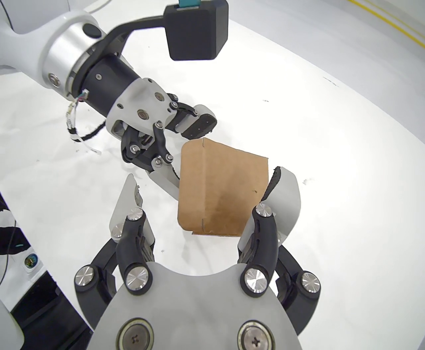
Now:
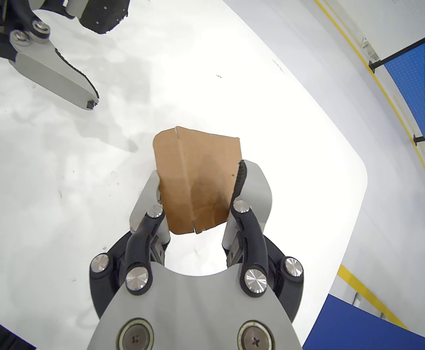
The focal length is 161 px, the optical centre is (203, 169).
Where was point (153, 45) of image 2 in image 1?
[208, 85]
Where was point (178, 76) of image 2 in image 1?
[229, 105]
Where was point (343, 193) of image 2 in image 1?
out of view
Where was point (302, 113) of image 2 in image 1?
[365, 124]
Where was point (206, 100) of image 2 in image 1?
[254, 123]
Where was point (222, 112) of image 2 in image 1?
[270, 131]
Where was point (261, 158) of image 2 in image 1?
[317, 175]
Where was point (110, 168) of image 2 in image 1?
hidden
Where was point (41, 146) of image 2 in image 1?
[127, 166]
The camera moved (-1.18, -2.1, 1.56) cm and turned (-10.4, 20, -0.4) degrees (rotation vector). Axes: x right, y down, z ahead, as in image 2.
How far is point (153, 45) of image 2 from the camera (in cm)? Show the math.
Match in image 1: (208, 85)
Lens distortion: too large to triangulate
Depth ≈ 24.4 cm
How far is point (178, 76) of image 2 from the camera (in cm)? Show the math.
Match in image 1: (229, 105)
Lens distortion: small
With the camera's turn undone = (229, 105) rotated by (10.4, -20, 0.4) degrees = (172, 67)
Parallax in y = 67 - 76 = -9 px, too small to triangulate
Depth ≈ 25.1 cm
